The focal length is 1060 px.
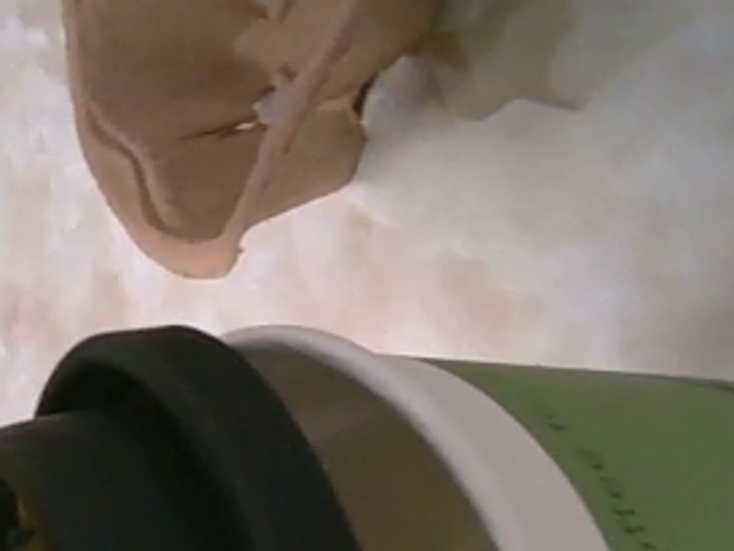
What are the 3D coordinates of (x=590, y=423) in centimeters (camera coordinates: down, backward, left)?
(1.6, -11.7, -2.5)

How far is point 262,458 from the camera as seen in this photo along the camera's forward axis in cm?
9.0

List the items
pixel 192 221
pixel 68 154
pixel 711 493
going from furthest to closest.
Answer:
pixel 68 154
pixel 192 221
pixel 711 493

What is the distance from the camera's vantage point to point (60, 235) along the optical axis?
1.259 feet

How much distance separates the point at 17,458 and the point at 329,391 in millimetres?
30

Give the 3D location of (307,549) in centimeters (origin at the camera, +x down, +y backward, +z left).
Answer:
(2.2, -8.4, 0.5)

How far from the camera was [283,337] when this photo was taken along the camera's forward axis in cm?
11.6

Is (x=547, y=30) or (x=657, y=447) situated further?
(x=547, y=30)

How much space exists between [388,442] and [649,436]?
0.132ft

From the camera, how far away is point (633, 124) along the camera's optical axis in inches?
8.20

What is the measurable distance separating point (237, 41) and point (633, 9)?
0.120m

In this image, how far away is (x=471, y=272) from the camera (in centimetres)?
23.8

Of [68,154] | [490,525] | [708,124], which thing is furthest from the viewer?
[68,154]

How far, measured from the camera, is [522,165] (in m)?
0.228

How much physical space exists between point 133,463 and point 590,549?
0.043 metres

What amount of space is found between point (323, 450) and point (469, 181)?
6.01 inches

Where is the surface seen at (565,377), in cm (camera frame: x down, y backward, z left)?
(1.3, -13.4, -2.5)

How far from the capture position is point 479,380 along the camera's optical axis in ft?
0.382

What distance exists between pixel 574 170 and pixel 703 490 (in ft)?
0.363

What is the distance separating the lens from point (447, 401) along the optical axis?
0.337ft

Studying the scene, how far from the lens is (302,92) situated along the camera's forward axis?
8.18 inches

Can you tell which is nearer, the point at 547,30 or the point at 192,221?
the point at 547,30

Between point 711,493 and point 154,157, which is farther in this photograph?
point 154,157
